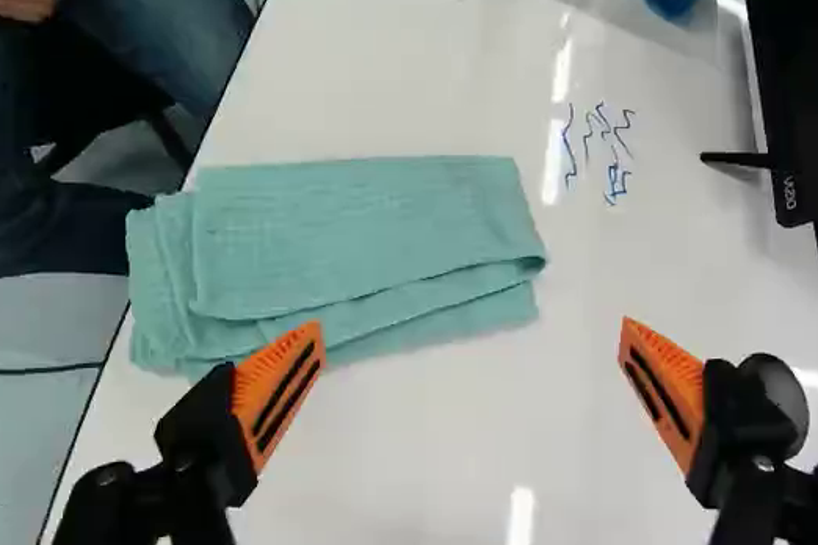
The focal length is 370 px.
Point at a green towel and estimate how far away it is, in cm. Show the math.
Location: (408, 252)
Endpoints: (130, 278), (540, 242)
Apparent size = √((540 - 130)² + (278 - 242)²) = 412 px
Actual size ≈ 26.0 cm
Depth = focal length × actual size / apparent size = 370 × 26.0 / 412 = 23.3 cm
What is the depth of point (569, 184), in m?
0.34
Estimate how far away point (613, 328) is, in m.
0.31
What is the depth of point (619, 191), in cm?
35.6
